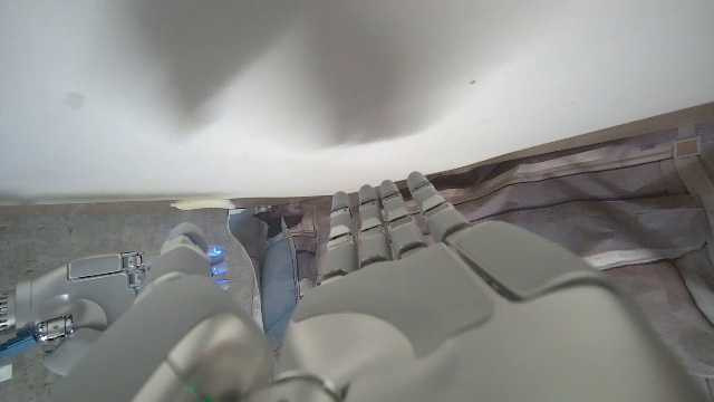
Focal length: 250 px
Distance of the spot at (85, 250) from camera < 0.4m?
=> no
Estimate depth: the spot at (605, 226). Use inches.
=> around 16.4in
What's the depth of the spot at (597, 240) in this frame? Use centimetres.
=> around 42.2cm
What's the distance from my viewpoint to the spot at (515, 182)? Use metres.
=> around 0.500m
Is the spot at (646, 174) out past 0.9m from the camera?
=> no
